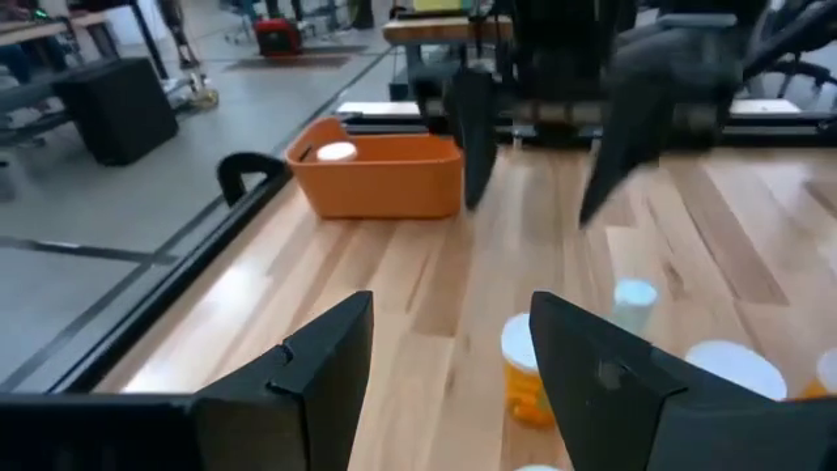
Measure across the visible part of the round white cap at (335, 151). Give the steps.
Physical size ~ 4.9 cm
Opposite edges: (316, 154), (356, 149)
Size in the image = sqrt((356 - 316)**2 + (154 - 149)**2) = 40 px
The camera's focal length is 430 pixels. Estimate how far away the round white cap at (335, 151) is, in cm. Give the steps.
Depth = focal length * physical size / size in the image = 430 * 4.9 / 40 = 52.7 cm
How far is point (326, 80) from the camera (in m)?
3.935
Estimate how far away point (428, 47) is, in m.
1.706
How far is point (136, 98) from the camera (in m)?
2.812
